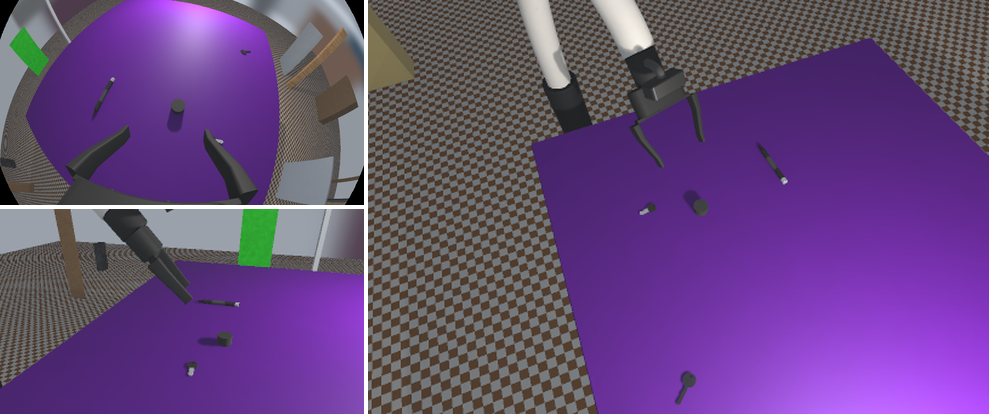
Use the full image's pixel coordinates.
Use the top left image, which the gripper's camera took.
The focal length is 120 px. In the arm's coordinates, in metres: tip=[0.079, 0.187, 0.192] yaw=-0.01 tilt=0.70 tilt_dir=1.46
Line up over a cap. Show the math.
Cap: at (177, 106)
Going straight down, the gripper lands at: (168, 141)
Offset right in the picture ≈ 0.016 m
Offset up in the picture ≈ 0.074 m
Picture right, in the arm's axes = (cos(yaw), sin(yaw)) = (cos(-0.01), sin(-0.01)) = (1.000, -0.010)
Picture up, in the arm's axes = (-sin(yaw), cos(yaw)) = (0.010, 1.000)
Move = offset right × picture right + offset up × picture up = 0.016 × (1.000, -0.010) + 0.074 × (0.010, 1.000) = (0.017, 0.074) m
Target = tip + move = (0.079, 0.187) + (0.017, 0.074) = (0.096, 0.261) m
Distance to move = √(0.017² + 0.074²) = 0.076 m
Lined up before moving (within 0.02 m)? 0.076 ≥ 0.02, so no
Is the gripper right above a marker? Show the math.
Marker: at (103, 95)
Going straight down, the gripper lands at: (168, 141)
Offset right in the picture ≈ -0.175 m
Offset up in the picture ≈ 0.093 m
Picture right, in the arm's axes = (cos(yaw), sin(yaw)) = (cos(-0.01), sin(-0.01)) = (1.000, -0.010)
Picture up, in the arm's axes = (-sin(yaw), cos(yaw)) = (0.010, 1.000)
Move = offset right × picture right + offset up × picture up = -0.175 × (1.000, -0.010) + 0.093 × (0.010, 1.000) = (-0.174, 0.095) m
Target = tip + move = (0.079, 0.187) + (-0.174, 0.095) = (-0.095, 0.282) m
Distance to move = √((-0.174)² + 0.095²) = 0.198 m
Lined up (within 0.02 m)? 0.198 ≥ 0.02, so no
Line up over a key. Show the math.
Key: at (244, 51)
Going straight down, the gripper lands at: (168, 141)
Offset right in the picture ≈ 0.252 m
Offset up in the picture ≈ 0.314 m
Picture right, in the arm's axes = (cos(yaw), sin(yaw)) = (cos(-0.01), sin(-0.01)) = (1.000, -0.010)
Picture up, in the arm's axes = (-sin(yaw), cos(yaw)) = (0.010, 1.000)
Move = offset right × picture right + offset up × picture up = 0.252 × (1.000, -0.010) + 0.314 × (0.010, 1.000) = (0.255, 0.311) m
Target = tip + move = (0.079, 0.187) + (0.255, 0.311) = (0.334, 0.498) m
Distance to move = √(0.255² + 0.311²) = 0.402 m
Lined up before moving (within 0.02 m)? 0.402 ≥ 0.02, so no
